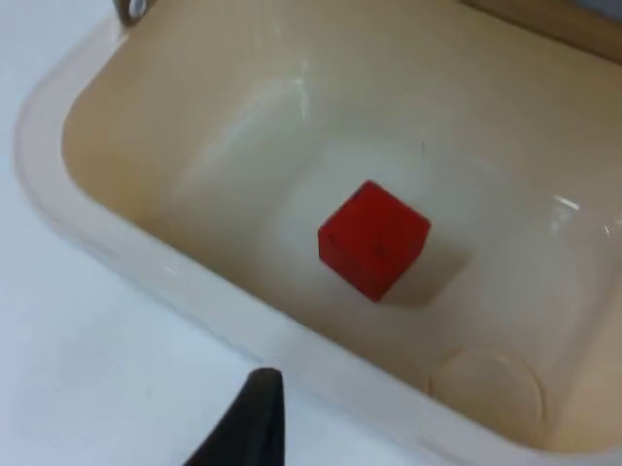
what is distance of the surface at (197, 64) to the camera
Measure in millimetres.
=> The depth is 388 mm.
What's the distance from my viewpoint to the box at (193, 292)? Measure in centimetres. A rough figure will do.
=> The depth is 25 cm.
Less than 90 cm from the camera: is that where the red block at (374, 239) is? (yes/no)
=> yes
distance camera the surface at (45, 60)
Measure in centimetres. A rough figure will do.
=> That's 48 cm.
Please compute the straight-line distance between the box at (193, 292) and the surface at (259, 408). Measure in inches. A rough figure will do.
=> 6 in or so.
